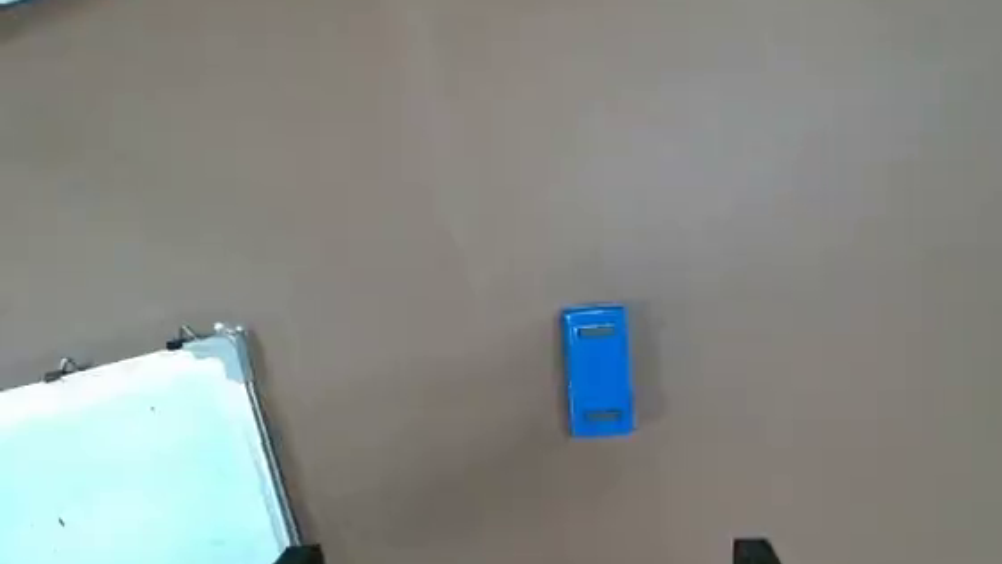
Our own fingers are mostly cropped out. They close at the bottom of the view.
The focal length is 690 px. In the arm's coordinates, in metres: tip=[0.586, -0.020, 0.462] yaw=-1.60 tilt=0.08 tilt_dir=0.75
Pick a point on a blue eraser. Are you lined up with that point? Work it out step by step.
Blue eraser: pixel (597, 354)
Where the gripper would land: (593, 337)
Error right in the picture: about 0.003 m
Error up in the picture: about -0.015 m
Picture right, in the arm's axes = (cos(yaw), sin(yaw)) = (cos(-1.60), sin(-1.60)) = (-0.029, -1.000)
Picture up, in the arm's axes = (-sin(yaw), cos(yaw)) = (1.000, -0.029)
Move = error right * picture right + error up * picture up = 0.003 * (-0.029, -1.000) + (-0.015) * (1.000, -0.029) = (-0.015, -0.003) m
Goal = tip + move = (0.586, -0.020) + (-0.015, -0.003) = (0.571, -0.023) m
Length of the move = sqrt((-0.015)^2 + (-0.003)^2) = 0.015 m
Lined up (within 0.02 m)? 0.015 < 0.02, so yes
